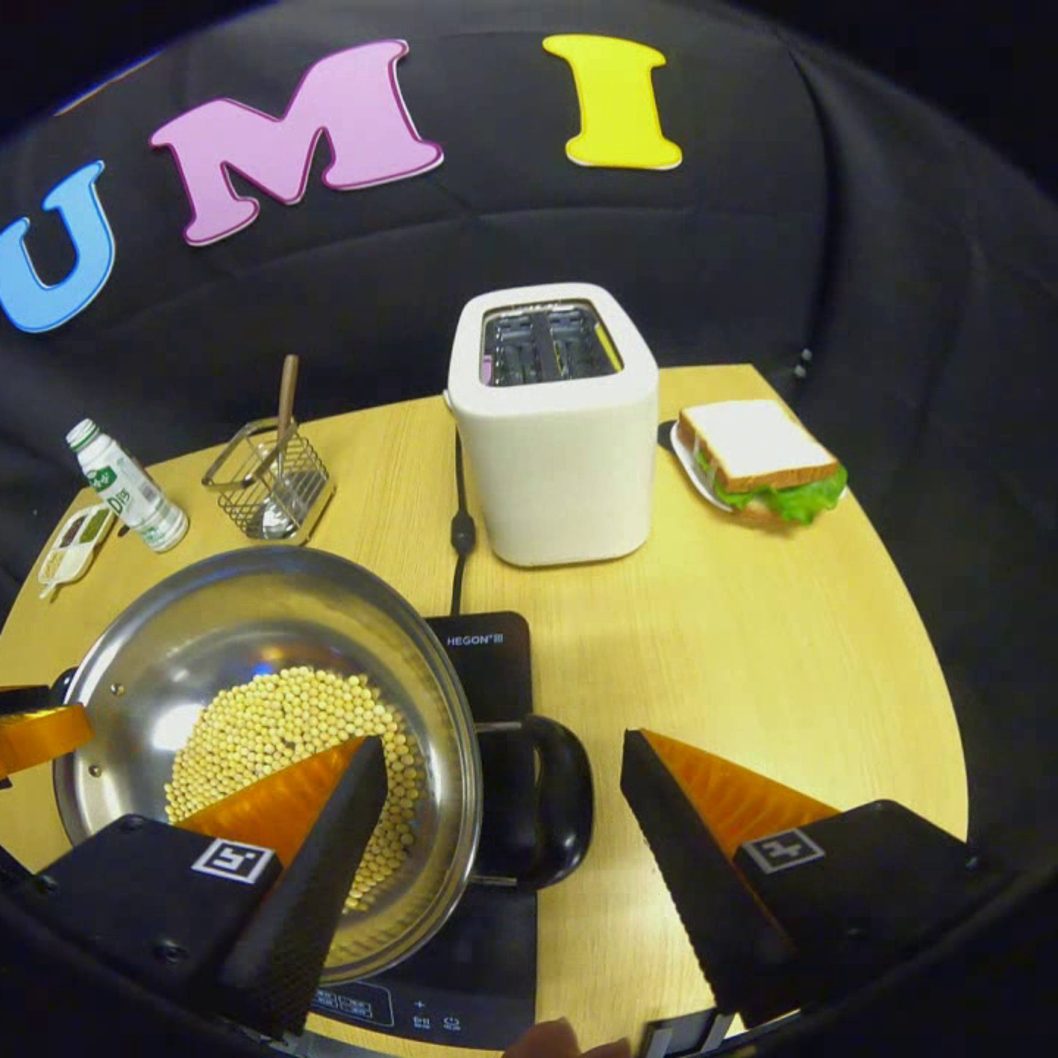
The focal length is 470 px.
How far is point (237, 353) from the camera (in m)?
0.593
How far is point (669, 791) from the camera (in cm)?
10.0
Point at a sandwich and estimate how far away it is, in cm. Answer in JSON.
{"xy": [763, 465], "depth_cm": 30.2}
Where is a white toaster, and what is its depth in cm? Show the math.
Pixel: (556, 426)
Edge pixels: (459, 435), (659, 413)
Span in the image = √((659 − 459)² + (435 − 413)²) = 201 px
Physical span ≈ 11.1 cm
Distance from the camera = focal length × physical span / span in the image = 470 × 11.1 / 201 = 26.0 cm
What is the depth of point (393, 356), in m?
0.633
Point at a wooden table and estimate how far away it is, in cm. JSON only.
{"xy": [804, 647], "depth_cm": 26.3}
